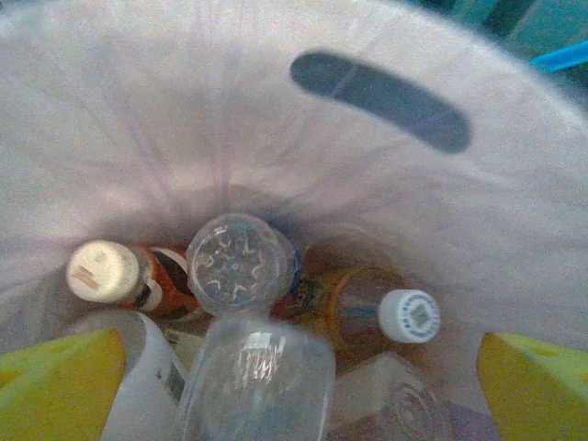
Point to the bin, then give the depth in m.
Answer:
[367, 156], 0.196 m

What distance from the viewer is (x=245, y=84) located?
0.17 m

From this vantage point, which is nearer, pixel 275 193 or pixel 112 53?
pixel 112 53

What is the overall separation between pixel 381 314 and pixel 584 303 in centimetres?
10.1

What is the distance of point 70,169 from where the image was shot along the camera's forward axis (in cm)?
16.1

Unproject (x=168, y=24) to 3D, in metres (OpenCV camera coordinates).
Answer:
(-0.049, -0.077, 0.139)

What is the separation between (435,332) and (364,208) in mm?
83

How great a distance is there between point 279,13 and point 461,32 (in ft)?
0.23

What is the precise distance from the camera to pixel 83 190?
17.5 centimetres

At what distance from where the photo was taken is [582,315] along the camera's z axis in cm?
13.2

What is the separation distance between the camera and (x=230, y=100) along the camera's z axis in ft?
0.59

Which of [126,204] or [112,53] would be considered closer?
[112,53]

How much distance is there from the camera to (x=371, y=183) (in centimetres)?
20.8

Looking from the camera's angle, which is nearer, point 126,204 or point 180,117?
point 180,117

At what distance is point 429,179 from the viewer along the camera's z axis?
177 mm

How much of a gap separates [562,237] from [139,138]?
18.8 centimetres

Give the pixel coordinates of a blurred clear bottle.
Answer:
(257, 377)

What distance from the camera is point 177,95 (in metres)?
0.17

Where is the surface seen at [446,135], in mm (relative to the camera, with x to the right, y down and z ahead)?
(66, -37, 154)
